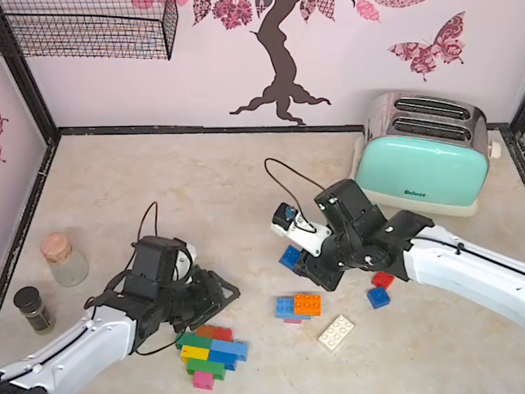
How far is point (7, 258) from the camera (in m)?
1.06
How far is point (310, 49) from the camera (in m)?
1.12
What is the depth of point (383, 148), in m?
1.00
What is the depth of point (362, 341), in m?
0.89
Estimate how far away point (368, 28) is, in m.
1.08
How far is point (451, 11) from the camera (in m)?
1.06
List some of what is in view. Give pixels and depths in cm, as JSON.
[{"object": "blue 2x3 brick", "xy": [229, 360], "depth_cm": 86.6}, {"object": "yellow lego brick", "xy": [187, 353], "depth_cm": 85.3}, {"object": "small dark labelled bottle", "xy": [27, 299], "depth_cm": 83.8}, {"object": "cork stoppered glass bottle", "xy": [68, 265], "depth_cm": 91.7}, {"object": "black wire basket", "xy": [15, 6], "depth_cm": 96.7}]
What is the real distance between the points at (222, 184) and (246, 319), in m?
0.33
